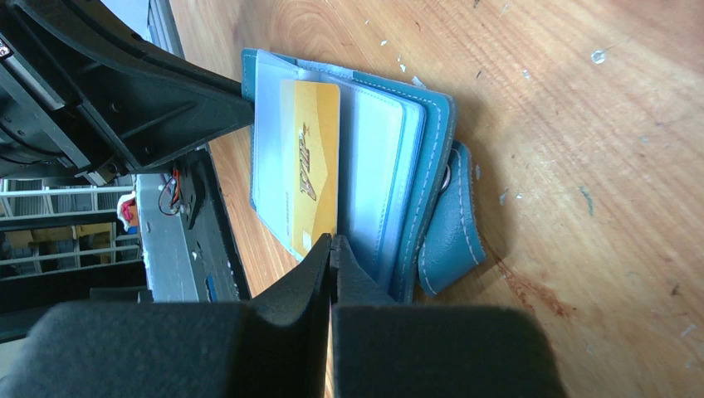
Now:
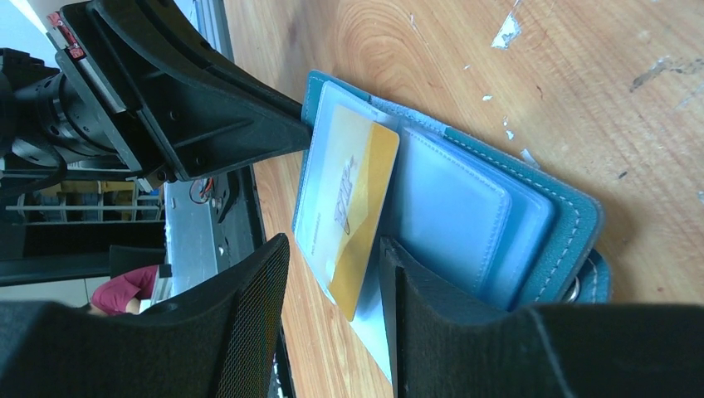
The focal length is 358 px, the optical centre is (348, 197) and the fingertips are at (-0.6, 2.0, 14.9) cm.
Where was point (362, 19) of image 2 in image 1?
[287, 3]
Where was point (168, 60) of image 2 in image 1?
[102, 51]
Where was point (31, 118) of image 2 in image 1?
out of view
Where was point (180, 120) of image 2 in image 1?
[124, 111]
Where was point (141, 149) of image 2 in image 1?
[87, 144]
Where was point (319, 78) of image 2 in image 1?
[251, 54]
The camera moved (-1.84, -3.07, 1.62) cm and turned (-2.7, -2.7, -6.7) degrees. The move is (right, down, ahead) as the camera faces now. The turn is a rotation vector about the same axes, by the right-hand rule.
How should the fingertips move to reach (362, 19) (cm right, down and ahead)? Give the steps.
In image 1: (287, 3)
Lens distortion: small
With the camera's turn undone = (287, 3) rotated by (2.7, 2.7, 6.7) degrees = (327, -23)
Disparity in y = -23 − 19 = -42 px
Pixels from centre = -23 − 197 = -220 px
Depth = (focal length × move down − pixels from centre × move ahead) ÷ disparity = (358 × (-3.07) − (-220) × 1.62) ÷ (-42) = (-1099.06 − (-356.4)) ÷ (-42) = -742.66 ÷ (-42) = 17.7 cm
Right of the camera = (x − centre x) × depth ÷ focal length = (362 − 348) × 17.7 ÷ 358 = 0.7 cm
Down from the camera = (y − centre y) × depth ÷ focal length = (19 − 197) × 17.7 ÷ 358 = -8.8 cm
From the fingertips = (right, down, depth) − fingertips = (0.7, -8.8, 17.7) − (-0.6, 2.0, 14.9) = (1.3, -10.8, 2.8) cm
Between the fingers? no
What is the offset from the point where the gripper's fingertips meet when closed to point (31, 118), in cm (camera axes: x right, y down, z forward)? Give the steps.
In image 1: out of view, so can't triangulate
Estimated depth ≈ 21.7 cm
Right of the camera ≈ -19.4 cm
Down from the camera ≈ -4.8 cm
From the fingertips = (right, down, depth) − fingertips = (-19.4, -4.8, 21.7) − (-0.6, 2.0, 14.9) = (-18.8, -6.8, 6.8) cm
Between the fingers? no
